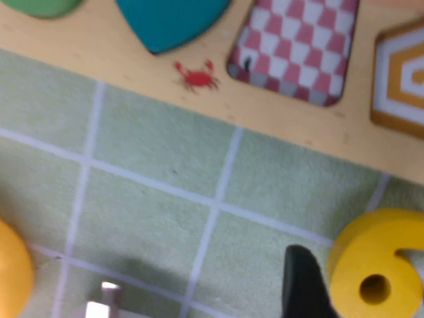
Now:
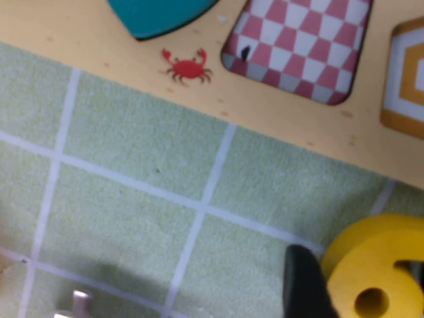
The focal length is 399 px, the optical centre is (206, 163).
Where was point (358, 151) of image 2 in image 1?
[353, 147]
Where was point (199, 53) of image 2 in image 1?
[206, 64]
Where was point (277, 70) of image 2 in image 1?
[277, 77]
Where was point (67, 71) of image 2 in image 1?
[93, 85]
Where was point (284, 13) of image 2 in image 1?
[280, 26]
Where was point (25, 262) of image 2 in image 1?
[59, 258]
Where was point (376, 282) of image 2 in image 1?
[379, 269]
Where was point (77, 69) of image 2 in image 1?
[101, 83]
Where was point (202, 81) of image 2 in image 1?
[211, 89]
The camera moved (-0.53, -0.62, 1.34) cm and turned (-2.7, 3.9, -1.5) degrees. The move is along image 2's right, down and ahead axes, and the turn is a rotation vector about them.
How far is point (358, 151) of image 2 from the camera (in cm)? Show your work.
Same point in image 1: (353, 147)
Lens distortion: small
Corrected for the turn = (353, 147) rotated by (2.7, -3.9, 1.5) degrees = (324, 132)
Shift in x = 324 - 358 = -34 px
Pixels from centre = 324 - 206 = 118 px
Depth = (focal length * move right - pixels from centre * move ahead) / shift = (399 * (-0.53) - 118 * 1.34) / (-34) = (-211.47 - 158.12) / (-34) = -369.59 / (-34) = 10.9 cm
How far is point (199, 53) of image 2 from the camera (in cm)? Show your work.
Same point in image 1: (206, 64)
Lens distortion: small
Corrected for the turn = (206, 64) rotated by (2.7, -3.9, 1.5) degrees = (182, 43)
Shift in x = 182 - 199 = -17 px
Pixels from centre = 182 - 206 = -24 px
Depth = (focal length * move right - pixels from centre * move ahead) / shift = (399 * (-0.53) - (-24) * 1.34) / (-17) = (-211.47 - (-32.16)) / (-17) = -179.31 / (-17) = 10.5 cm
